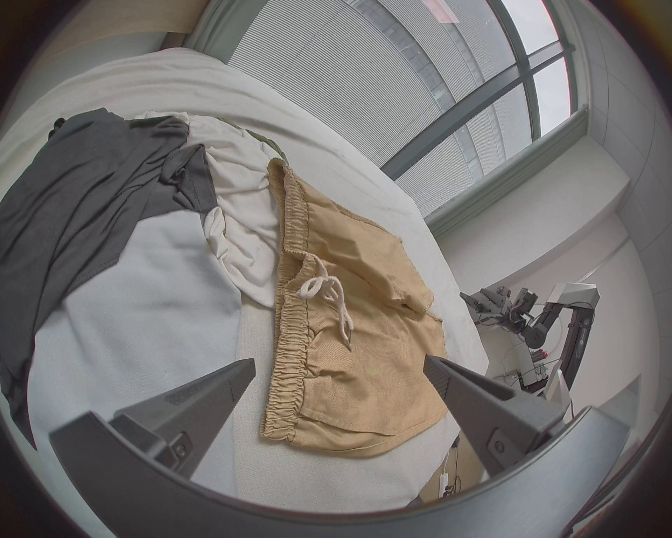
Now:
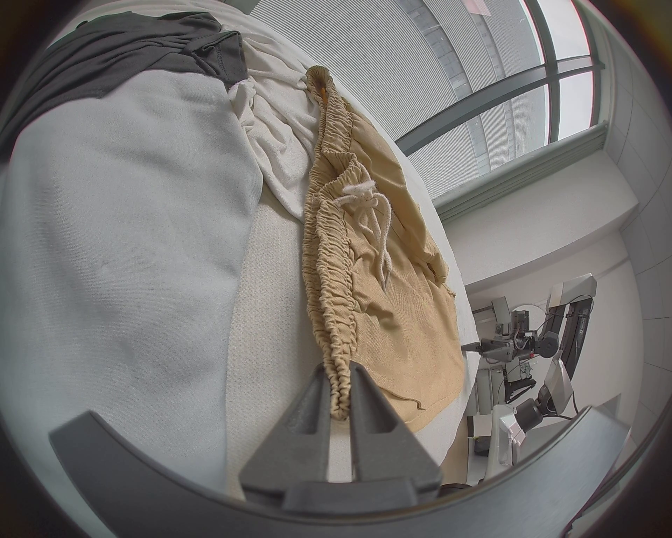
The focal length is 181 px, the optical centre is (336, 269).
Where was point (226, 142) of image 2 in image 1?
[210, 276]
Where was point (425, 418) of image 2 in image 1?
[392, 442]
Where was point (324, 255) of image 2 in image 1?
[282, 345]
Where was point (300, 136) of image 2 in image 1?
[266, 239]
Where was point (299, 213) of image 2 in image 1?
[272, 304]
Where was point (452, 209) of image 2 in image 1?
[448, 222]
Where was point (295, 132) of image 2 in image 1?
[261, 238]
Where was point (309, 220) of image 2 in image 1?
[278, 311]
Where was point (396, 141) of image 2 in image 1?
[385, 164]
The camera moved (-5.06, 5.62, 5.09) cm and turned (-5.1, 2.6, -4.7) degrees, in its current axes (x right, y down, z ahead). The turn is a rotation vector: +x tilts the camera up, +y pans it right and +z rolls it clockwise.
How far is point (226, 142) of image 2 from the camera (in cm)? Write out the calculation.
Same point in image 1: (210, 276)
Lens distortion: too large to triangulate
Estimated depth ≈ 7.9 cm
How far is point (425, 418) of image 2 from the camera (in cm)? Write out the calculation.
Same point in image 1: (392, 442)
Lens distortion: too large to triangulate
Estimated depth ≈ 14.4 cm
